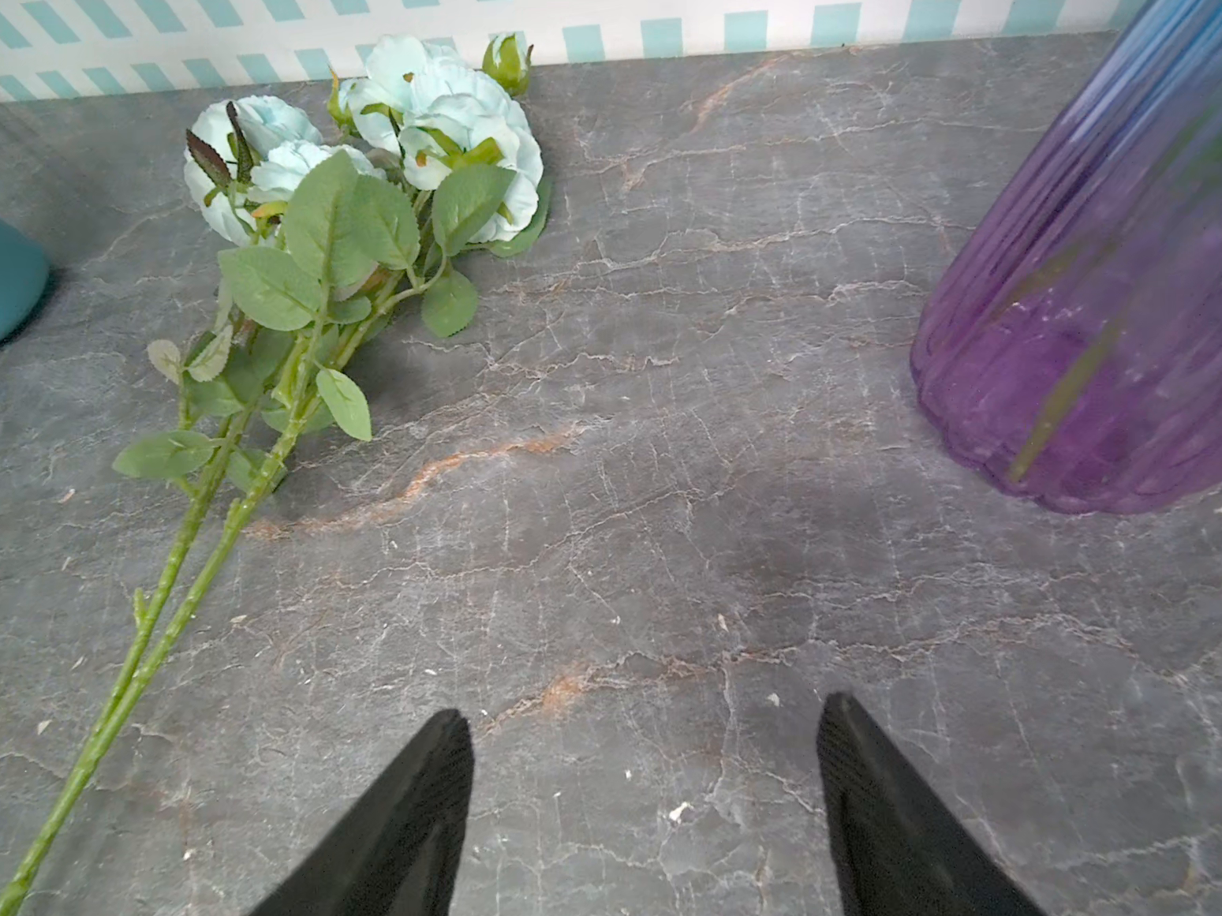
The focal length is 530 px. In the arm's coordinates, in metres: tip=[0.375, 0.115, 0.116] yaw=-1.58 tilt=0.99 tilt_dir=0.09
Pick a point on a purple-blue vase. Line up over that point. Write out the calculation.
Purple-blue vase: at (1171, 288)
Where the gripper would land: (685, 763)
Gap right in the image ≈ 0.138 m
Gap up in the image ≈ 0.099 m
Image right, in the arm's axes = (cos(yaw), sin(yaw)) = (cos(-1.58), sin(-1.58)) = (-0.009, -1.000)
Image up, in the arm's axes = (-sin(yaw), cos(yaw)) = (1.000, -0.009)
Move = gap right × image right + gap up × image up = 0.138 × (-0.009, -1.000) + 0.099 × (1.000, -0.009) = (0.098, -0.139) m
Target = tip + move = (0.375, 0.115) + (0.098, -0.139) = (0.473, -0.024) m
Distance to move = √(0.098² + (-0.139)²) = 0.170 m
Lined up before moving (within 0.02 m)? 0.170 ≥ 0.02, so no
